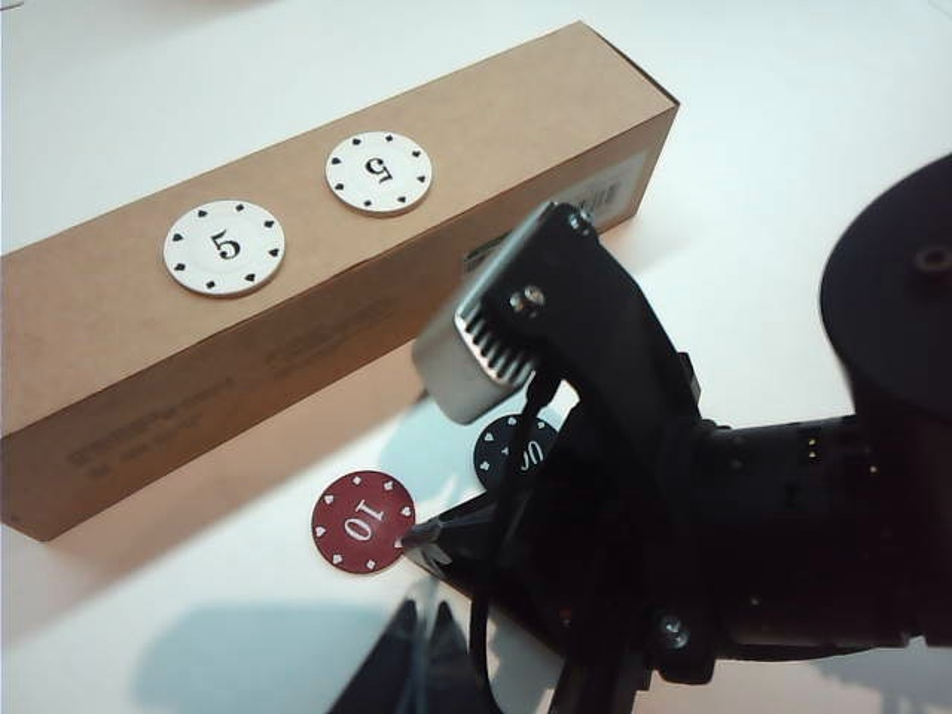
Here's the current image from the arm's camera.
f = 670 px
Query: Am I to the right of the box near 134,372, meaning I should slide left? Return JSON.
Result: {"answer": true}
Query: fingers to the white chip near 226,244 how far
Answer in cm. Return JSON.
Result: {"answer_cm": 17.2}
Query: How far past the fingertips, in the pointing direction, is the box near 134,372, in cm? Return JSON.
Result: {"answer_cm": 11.2}
